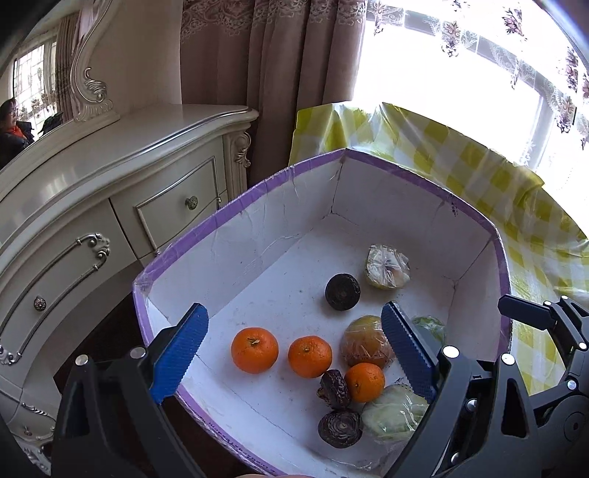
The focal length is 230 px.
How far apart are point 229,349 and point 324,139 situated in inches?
10.73

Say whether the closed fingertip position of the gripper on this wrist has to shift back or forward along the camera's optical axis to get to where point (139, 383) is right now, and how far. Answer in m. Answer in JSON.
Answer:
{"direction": "back", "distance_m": 0.083}

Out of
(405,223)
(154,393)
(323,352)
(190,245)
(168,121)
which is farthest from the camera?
(168,121)

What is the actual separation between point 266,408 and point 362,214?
0.292 m

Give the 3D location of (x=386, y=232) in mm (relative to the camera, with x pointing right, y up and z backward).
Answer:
(139, 18, -331)

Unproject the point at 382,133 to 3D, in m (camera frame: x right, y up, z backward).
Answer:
(0.185, 0.238, -0.421)

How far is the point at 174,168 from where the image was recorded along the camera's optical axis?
0.350 m

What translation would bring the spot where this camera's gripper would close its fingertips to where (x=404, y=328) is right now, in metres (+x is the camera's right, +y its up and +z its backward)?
(0.046, -0.001, 0.046)

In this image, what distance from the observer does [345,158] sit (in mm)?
297

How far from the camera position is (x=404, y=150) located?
455 mm

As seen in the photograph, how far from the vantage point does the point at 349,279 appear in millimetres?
247

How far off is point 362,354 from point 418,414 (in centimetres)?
8.4

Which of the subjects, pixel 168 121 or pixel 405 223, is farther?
pixel 168 121

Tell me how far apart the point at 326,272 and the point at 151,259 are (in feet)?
1.159

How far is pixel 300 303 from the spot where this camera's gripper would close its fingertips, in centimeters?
13.0

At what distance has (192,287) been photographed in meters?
0.183

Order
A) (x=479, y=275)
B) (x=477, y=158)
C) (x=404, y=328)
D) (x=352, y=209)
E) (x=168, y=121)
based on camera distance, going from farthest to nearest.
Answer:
(x=477, y=158) > (x=168, y=121) > (x=352, y=209) > (x=479, y=275) > (x=404, y=328)

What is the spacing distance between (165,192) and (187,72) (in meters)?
0.552

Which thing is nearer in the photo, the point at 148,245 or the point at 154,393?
the point at 154,393

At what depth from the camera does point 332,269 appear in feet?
0.961

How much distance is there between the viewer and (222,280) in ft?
0.724

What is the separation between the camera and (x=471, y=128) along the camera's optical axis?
0.419 meters

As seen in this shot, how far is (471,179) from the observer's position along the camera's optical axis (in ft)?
1.461

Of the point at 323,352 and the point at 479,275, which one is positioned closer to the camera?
the point at 323,352

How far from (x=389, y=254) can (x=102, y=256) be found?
466 millimetres

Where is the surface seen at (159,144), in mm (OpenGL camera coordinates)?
(-213, 156, -284)

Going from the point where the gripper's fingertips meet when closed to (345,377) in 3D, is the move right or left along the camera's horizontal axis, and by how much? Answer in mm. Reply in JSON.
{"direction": "right", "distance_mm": 45}
